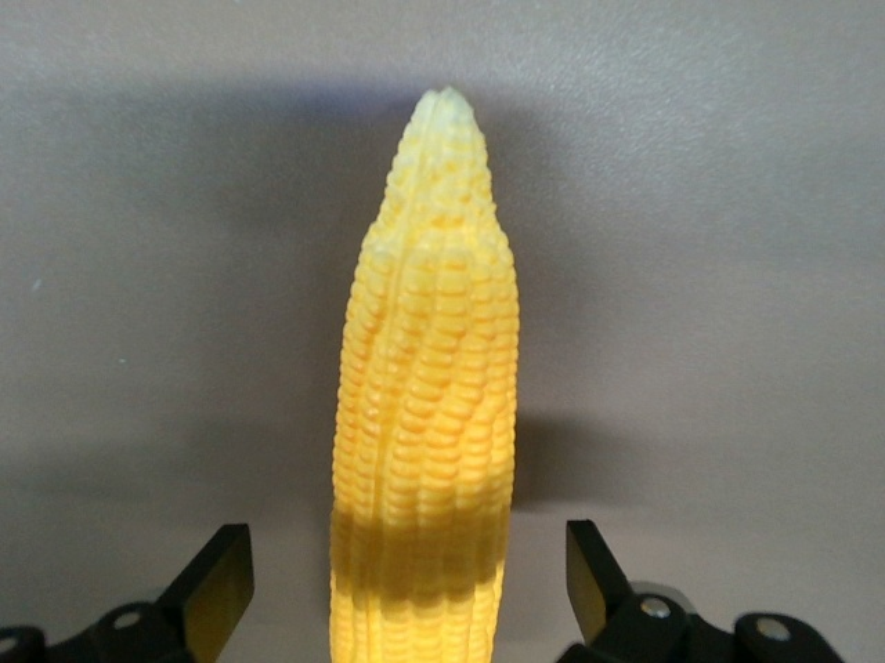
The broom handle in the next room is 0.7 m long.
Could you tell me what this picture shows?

A yellow ear of corn lies on a plain grey surface between the two open black fingers of a gripper.

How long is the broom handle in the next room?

The broom handle is 0.7 m long.

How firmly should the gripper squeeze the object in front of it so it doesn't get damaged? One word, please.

Gently

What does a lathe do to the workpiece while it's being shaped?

It spins it

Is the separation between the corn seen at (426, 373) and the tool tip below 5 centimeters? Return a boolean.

false

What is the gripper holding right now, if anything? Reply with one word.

Nothing

